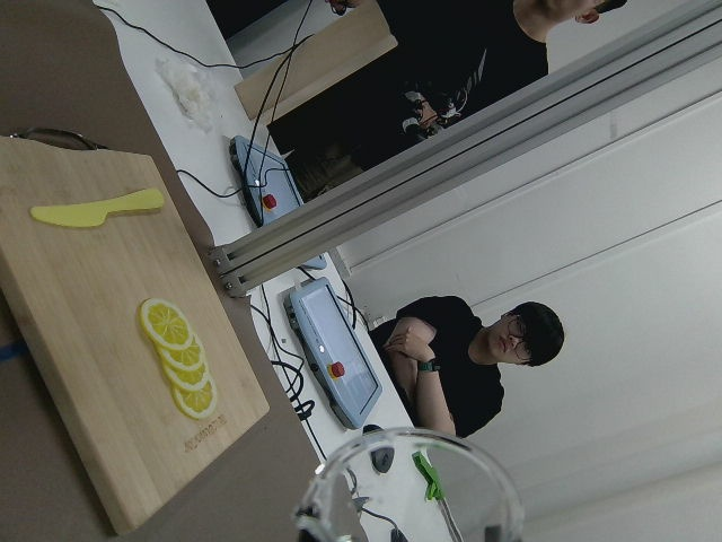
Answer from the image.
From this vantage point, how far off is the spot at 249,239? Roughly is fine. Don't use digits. sixty-three centimetres
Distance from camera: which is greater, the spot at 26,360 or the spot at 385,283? the spot at 385,283
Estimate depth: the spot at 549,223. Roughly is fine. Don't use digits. two hundred thirty-seven centimetres
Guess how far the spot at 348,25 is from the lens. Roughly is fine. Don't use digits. one hundred eighteen centimetres
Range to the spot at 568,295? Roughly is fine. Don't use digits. two hundred forty-one centimetres
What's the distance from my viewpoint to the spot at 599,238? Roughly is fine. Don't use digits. two hundred thirty-three centimetres
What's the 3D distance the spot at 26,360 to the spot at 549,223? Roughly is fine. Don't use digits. two hundred twenty-nine centimetres
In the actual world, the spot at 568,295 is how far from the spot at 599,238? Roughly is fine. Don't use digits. twenty-nine centimetres
